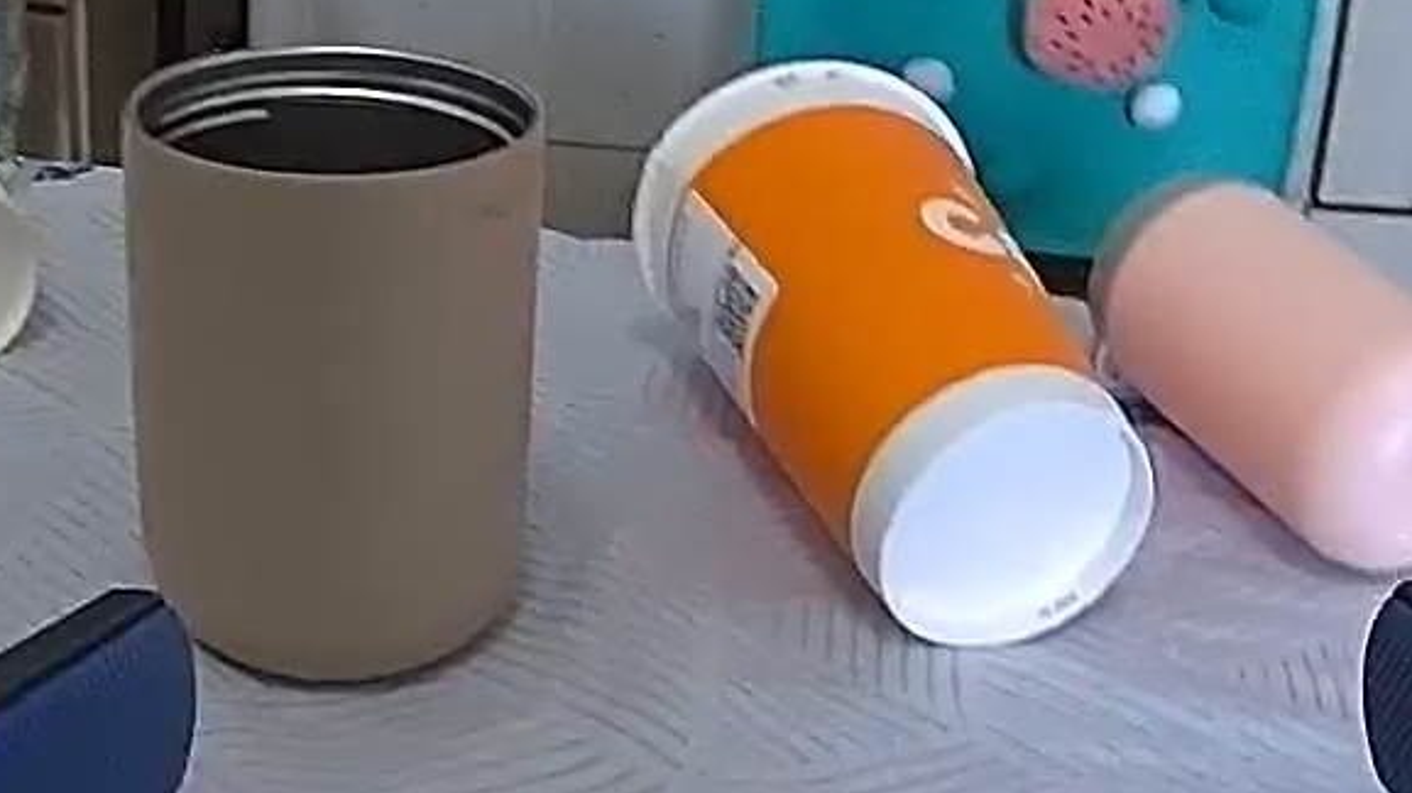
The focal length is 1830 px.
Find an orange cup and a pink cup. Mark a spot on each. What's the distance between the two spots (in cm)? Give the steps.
Orange cup: at (872, 348), depth: about 35.8 cm
Pink cup: at (1300, 409), depth: about 38.5 cm
Gap in the image plane: about 9.7 cm
Depth gap = 38.5 - 35.8 = 2.7 cm
Distance = sqrt(gap in the image plane^2 + depth gap^2) = sqrt(9.7^2 + 2.7^2) = 10.1 cm
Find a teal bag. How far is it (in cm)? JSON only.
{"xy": [1031, 18], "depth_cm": 90.9}
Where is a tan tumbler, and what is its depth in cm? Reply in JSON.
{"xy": [334, 361], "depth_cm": 29.3}
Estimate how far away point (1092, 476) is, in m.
0.34
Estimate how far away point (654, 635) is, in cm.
34.5
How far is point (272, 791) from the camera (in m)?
0.29
